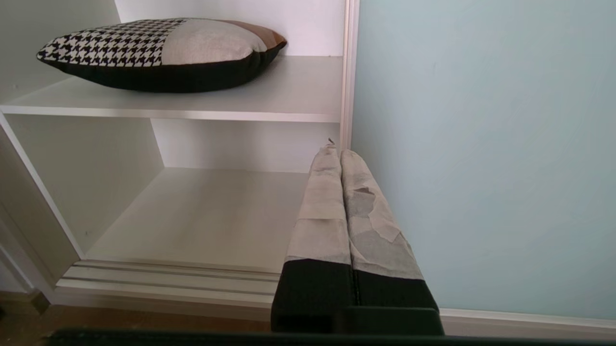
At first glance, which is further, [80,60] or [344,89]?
[80,60]

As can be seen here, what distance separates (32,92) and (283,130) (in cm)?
65.5

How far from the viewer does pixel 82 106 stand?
0.64 metres

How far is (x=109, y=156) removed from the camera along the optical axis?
95.7 cm

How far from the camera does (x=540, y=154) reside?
53.1cm

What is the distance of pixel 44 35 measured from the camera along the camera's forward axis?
721mm

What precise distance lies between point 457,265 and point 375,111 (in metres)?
0.43

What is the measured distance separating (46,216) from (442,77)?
96.8cm

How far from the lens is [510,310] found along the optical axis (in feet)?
2.54

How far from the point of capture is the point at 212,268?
2.839ft

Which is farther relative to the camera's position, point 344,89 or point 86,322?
point 86,322

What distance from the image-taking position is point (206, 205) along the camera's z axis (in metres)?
1.05

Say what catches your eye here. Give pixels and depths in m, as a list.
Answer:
- cushion (159, 53): 0.603 m
- white floor track (169, 284): 0.830 m

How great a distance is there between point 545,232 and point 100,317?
110.1 cm

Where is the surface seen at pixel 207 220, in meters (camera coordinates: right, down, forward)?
(-0.330, 0.151, 0.996)

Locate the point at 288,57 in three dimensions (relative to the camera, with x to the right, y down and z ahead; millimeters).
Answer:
(-62, -333, 886)

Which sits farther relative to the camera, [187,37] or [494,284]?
[494,284]

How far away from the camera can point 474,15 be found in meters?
0.42
